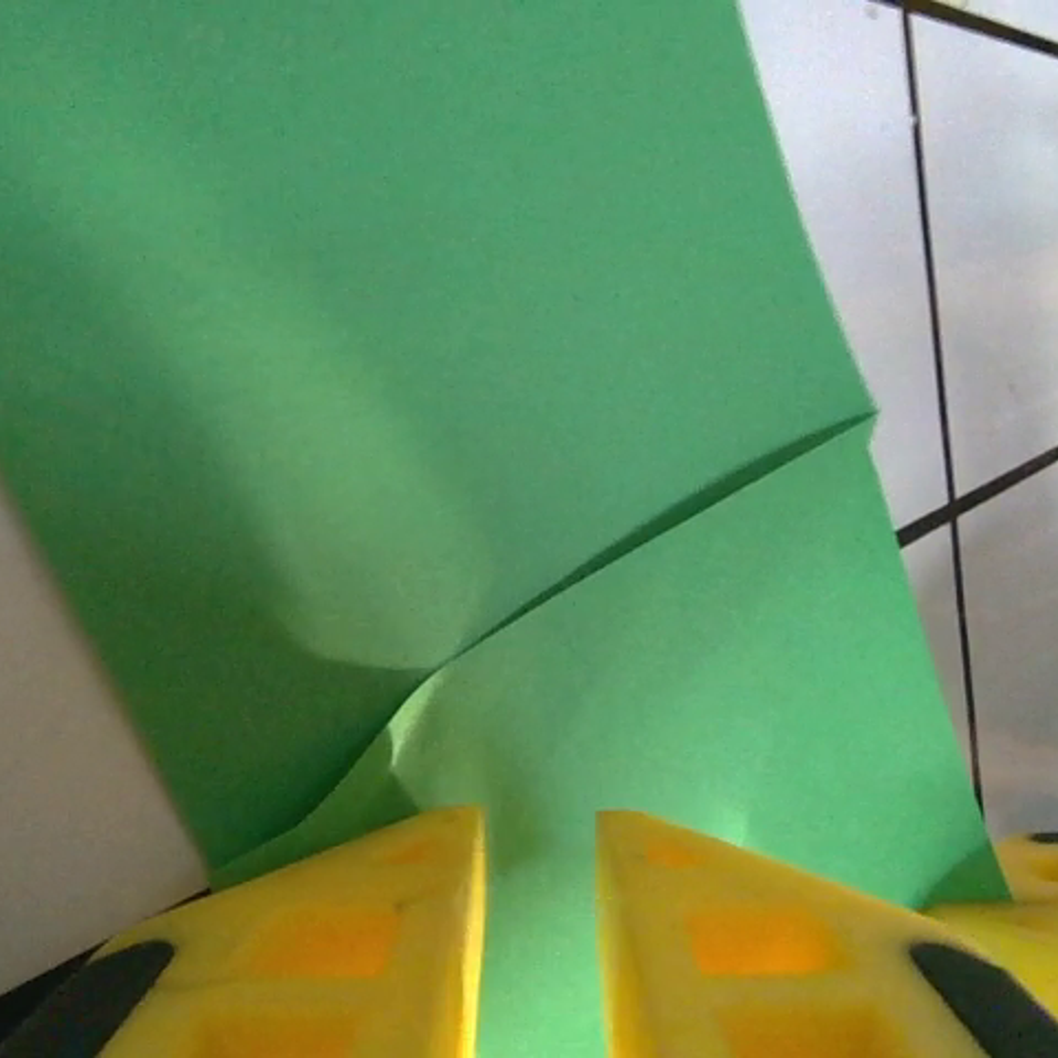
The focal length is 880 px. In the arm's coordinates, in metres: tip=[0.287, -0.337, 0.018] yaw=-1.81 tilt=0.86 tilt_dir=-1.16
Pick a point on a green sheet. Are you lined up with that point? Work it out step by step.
Green sheet: at (336, 318)
Spot straight below the gripper: (486, 833)
Gap right in the picture ≈ -0.020 m
Gap up in the picture ≈ 0.055 m
Picture right, in the arm's axes = (cos(yaw), sin(yaw)) = (cos(-1.81), sin(-1.81)) = (-0.237, -0.972)
Picture up, in the arm's axes = (-sin(yaw), cos(yaw)) = (0.972, -0.237)
Move = gap right * picture right + gap up * picture up = -0.020 * (-0.237, -0.972) + 0.055 * (0.972, -0.237) = (0.058, 0.006) m
Target = tip + move = (0.287, -0.337) + (0.058, 0.006) = (0.345, -0.331) m
Distance to move = sqrt(0.058^2 + 0.006^2) = 0.058 m
Lined up (within 0.02 m)? 0.058 >= 0.02, so no
